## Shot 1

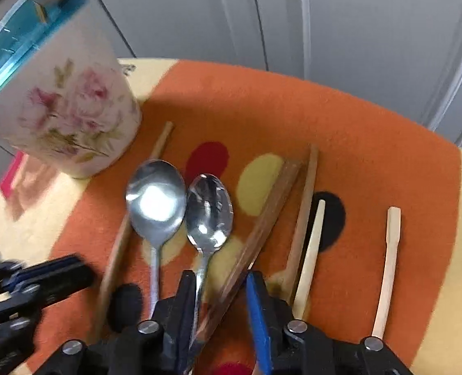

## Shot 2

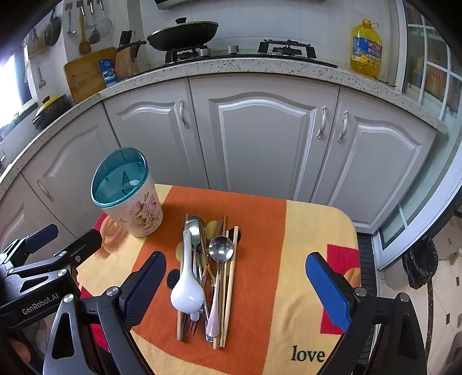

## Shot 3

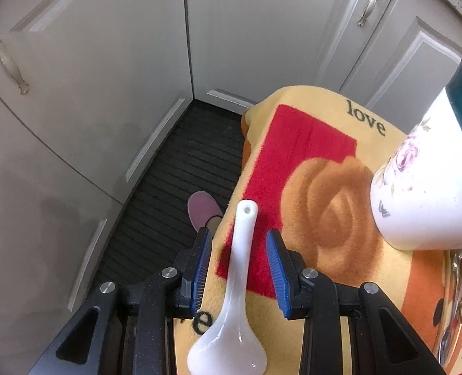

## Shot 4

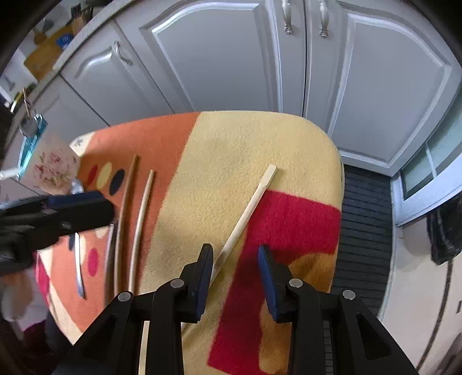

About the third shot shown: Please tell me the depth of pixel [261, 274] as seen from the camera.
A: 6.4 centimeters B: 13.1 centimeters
B: 13.1 centimeters
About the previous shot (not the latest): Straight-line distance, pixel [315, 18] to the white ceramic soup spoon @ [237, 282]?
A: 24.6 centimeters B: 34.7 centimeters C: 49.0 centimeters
C: 49.0 centimeters
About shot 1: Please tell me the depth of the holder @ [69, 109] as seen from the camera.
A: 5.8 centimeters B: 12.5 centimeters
B: 12.5 centimeters
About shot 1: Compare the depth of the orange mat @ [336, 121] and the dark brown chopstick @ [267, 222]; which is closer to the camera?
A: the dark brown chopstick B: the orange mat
A: the dark brown chopstick
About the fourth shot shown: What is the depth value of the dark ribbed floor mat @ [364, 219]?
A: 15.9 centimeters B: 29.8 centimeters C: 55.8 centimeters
C: 55.8 centimeters
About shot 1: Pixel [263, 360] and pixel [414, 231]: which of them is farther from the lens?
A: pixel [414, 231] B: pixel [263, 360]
A: pixel [414, 231]
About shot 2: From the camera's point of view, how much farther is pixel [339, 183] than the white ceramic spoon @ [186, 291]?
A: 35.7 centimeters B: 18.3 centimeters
A: 35.7 centimeters
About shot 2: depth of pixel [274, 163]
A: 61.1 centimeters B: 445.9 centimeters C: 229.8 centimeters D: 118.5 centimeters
A: 61.1 centimeters
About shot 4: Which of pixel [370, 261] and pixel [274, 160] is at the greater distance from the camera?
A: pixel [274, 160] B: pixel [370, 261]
B: pixel [370, 261]
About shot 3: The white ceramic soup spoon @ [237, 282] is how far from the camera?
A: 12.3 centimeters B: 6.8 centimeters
A: 12.3 centimeters
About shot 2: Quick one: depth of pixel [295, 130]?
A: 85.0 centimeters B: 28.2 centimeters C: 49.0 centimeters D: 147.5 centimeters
C: 49.0 centimeters
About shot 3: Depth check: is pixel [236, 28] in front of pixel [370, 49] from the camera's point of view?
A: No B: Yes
A: No
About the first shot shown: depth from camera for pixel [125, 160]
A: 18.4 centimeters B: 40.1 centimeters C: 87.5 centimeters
A: 18.4 centimeters
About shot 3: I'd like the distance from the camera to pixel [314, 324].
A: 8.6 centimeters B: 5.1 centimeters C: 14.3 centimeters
B: 5.1 centimeters
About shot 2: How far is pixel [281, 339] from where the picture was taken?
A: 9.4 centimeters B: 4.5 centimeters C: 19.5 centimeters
C: 19.5 centimeters
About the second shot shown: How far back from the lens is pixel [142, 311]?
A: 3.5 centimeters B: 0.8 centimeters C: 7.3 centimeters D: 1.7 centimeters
C: 7.3 centimeters
